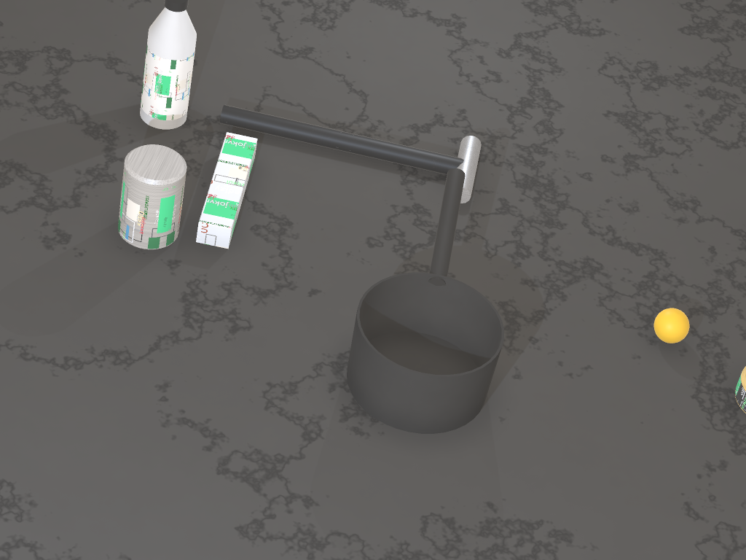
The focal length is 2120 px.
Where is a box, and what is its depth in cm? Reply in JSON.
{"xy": [226, 190], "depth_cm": 261.9}
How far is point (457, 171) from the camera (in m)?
2.57
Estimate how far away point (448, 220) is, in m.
2.52
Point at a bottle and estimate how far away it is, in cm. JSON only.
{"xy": [168, 67], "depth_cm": 267.4}
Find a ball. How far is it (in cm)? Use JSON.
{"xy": [671, 325], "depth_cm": 256.1}
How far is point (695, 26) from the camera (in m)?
3.11
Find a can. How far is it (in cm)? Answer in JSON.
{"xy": [151, 196], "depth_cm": 250.5}
